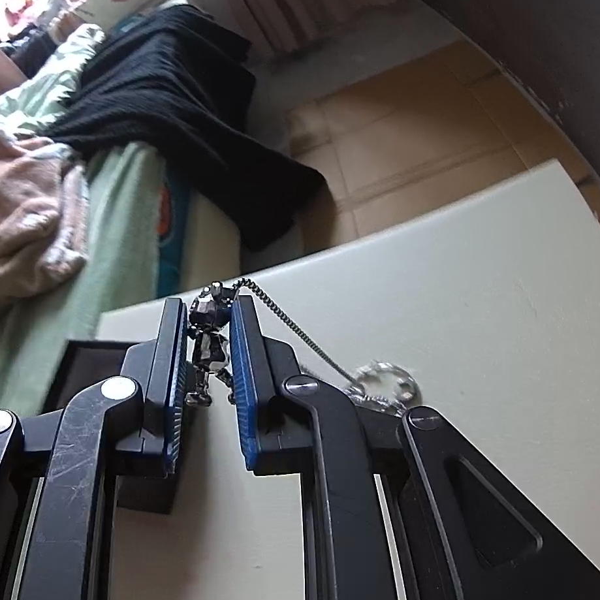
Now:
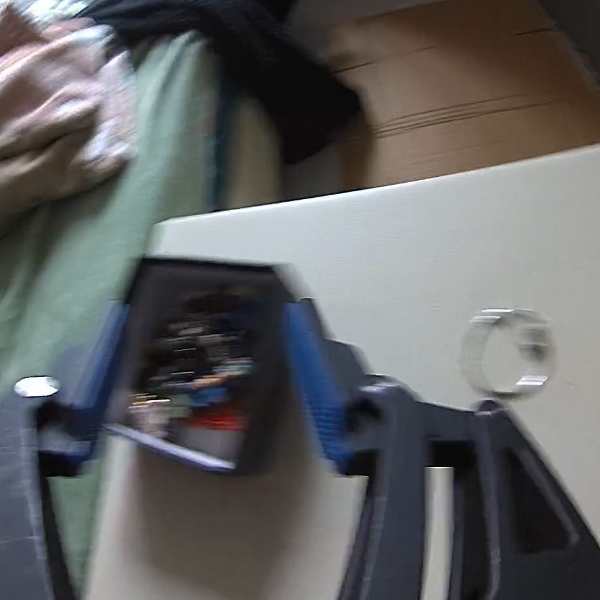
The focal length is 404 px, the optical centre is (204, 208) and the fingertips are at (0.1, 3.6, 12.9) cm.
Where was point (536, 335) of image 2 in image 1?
[405, 387]
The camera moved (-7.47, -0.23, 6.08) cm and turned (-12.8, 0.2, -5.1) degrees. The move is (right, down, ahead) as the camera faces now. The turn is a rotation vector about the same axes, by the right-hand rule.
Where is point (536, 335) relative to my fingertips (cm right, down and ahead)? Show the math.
Same point in image 1: (405, 387)
Lens distortion: too large to triangulate
Depth by eye ≈ 16.0 cm
Right of the camera ≈ 18.7 cm
Down from the camera ≈ 7.2 cm
Offset = (right, down, depth) − fingertips = (18.7, 7.2, 16.0) − (0.1, 3.6, 12.9) = (18.6, 3.6, 3.1) cm
Between the fingers? no
